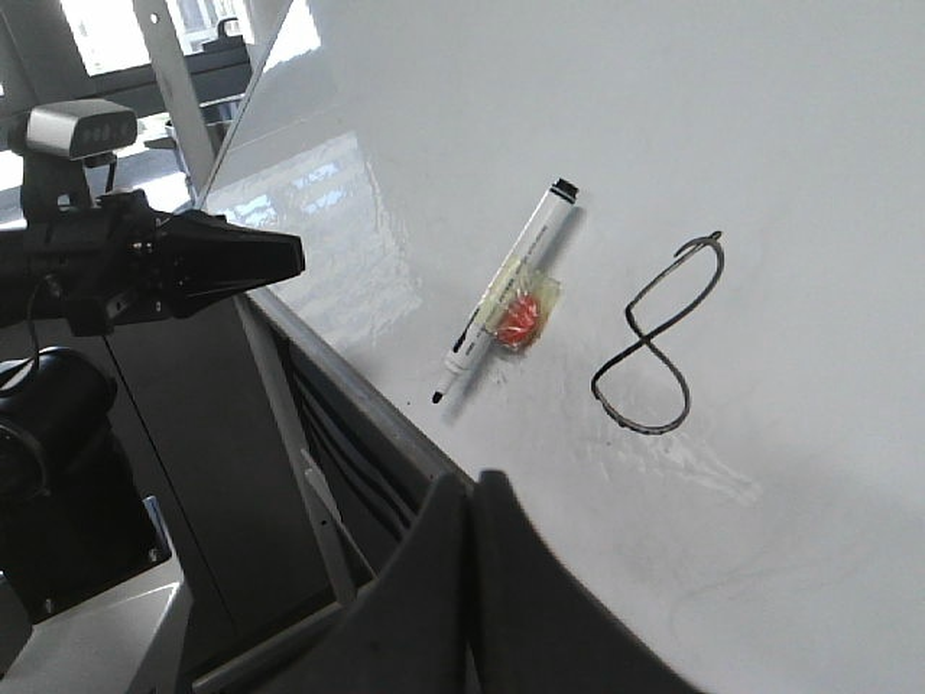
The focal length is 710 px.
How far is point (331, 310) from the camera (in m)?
0.583
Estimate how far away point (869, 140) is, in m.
0.271
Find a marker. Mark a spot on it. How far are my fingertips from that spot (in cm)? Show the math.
Where the fingertips would meet: pixel (472, 524), depth ≈ 11.7 cm
Marker: pixel (557, 203), depth ≈ 38.2 cm
Ahead = object depth - fingertip depth = 38.2 - 11.7 = 26.5 cm
Right of the fingertips ≈ 4.7 cm
Down from the fingertips ≈ -10.1 cm
Total distance = √(ahead² + right² + down²) = √(26.5² + 4.7² + (-10.1)²) = 28.7 cm
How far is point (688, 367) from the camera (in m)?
0.302
